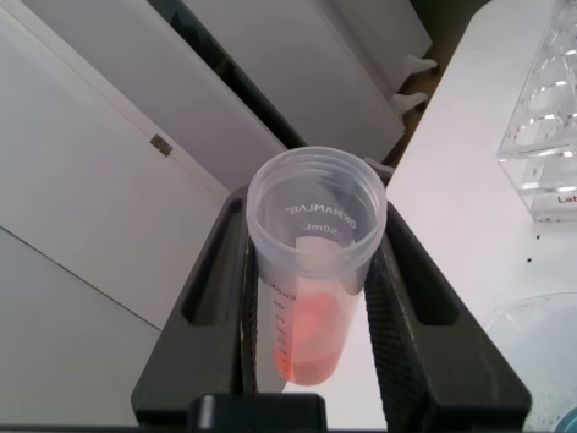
I'd like the distance from the camera to point (155,213). Report lengths in m.
Roughly 0.823 meters
Checking: how far is point (155,213) from point (12,208)? Report lengths in m.
Roughly 0.297 meters
Give me the range from the camera to point (556,270). Report lengths in m.
Roughly 0.280 meters
Depth of point (23,311) from the viewer? Report lengths in m.
Roughly 0.821 meters
Any idea how far point (40,336) is from point (556,270)? Report lengths in m.
Roughly 0.946 meters
So how much further back is point (256,96) than point (40,336), then? Report lengths in m.
Roughly 0.621 meters
how far apart point (23,311) and point (14,29)
Report lengths in m.
Roughly 0.564 meters
